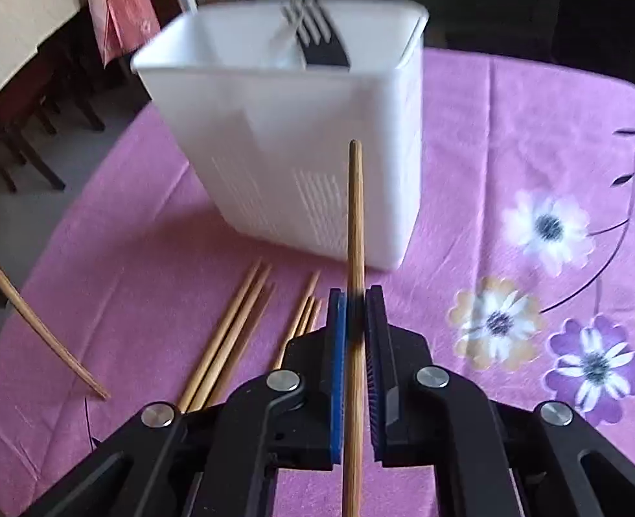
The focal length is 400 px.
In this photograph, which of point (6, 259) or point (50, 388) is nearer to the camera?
point (50, 388)

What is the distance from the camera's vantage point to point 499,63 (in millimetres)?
348

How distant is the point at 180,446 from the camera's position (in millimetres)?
72

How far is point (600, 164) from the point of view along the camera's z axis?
0.261m

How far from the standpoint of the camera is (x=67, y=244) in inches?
12.96

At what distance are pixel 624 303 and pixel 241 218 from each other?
0.874 feet

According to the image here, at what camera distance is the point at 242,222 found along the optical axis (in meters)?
0.273

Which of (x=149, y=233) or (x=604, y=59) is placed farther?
(x=604, y=59)

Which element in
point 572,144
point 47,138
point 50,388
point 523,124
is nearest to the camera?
point 50,388

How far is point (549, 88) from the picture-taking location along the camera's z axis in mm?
316

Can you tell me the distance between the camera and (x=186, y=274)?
0.286 meters

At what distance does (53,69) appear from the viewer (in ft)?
4.623

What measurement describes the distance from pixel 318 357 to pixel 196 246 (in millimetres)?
222

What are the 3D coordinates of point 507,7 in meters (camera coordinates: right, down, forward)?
(0.845, -1.107, 1.381)

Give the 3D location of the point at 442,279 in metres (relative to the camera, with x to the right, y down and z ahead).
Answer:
(0.079, 0.015, 0.245)

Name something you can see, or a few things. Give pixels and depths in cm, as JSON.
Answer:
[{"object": "black fork", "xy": [317, 37], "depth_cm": 17.6}]

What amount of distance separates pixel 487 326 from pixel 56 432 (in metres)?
0.312

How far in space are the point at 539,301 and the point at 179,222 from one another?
273mm
